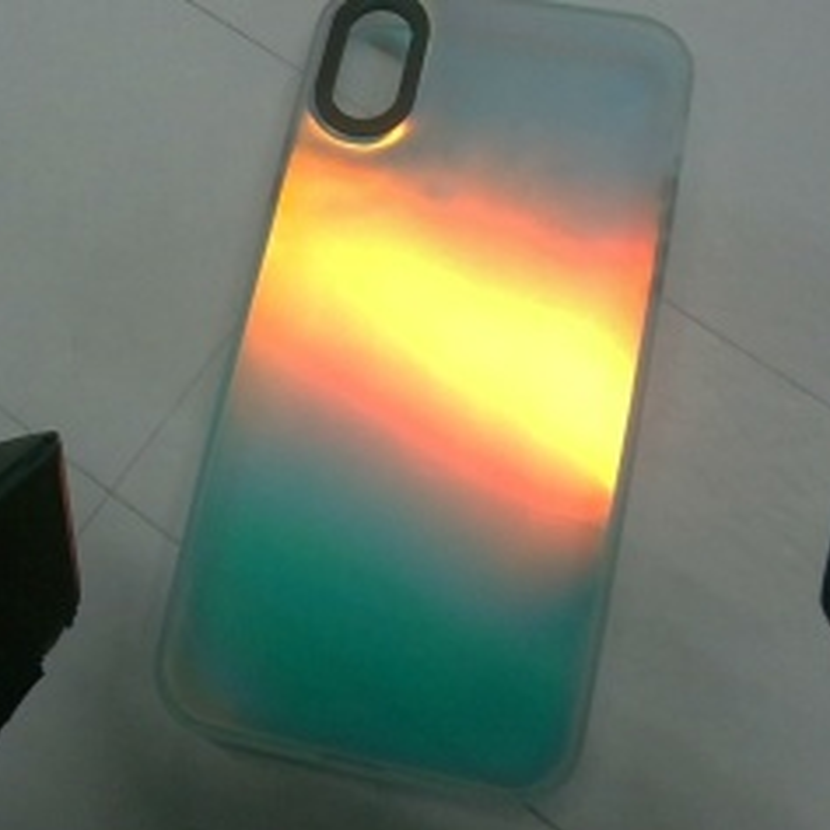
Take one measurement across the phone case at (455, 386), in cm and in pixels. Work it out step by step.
Physical size ~ 7.8 cm
Endpoints: (239, 343), (637, 423)
Size in the image = sqrt((637 - 239)**2 + (423 - 343)**2) = 406 px
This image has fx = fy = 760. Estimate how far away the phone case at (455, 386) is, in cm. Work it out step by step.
Distance = focal length * physical size / size in the image = 760 * 7.8 / 406 = 14.6 cm
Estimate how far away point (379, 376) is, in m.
0.148
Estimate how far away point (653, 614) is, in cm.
14.1
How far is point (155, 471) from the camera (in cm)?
14.8
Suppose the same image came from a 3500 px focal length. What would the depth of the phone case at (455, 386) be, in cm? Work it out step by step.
Distance = focal length * physical size / size in the image = 3500 * 7.8 / 406 = 67.2 cm
